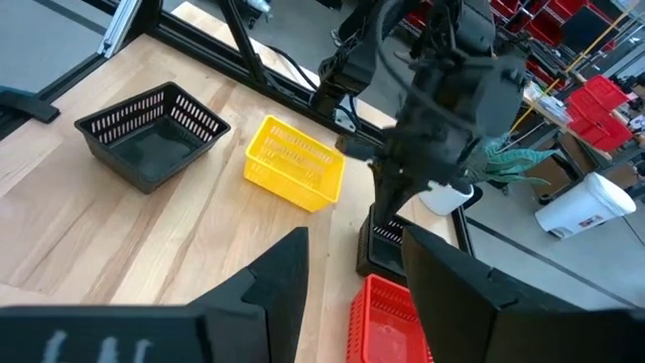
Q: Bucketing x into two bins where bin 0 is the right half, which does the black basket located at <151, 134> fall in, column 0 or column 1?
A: column 1
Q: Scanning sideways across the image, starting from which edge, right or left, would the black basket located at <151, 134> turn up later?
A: right
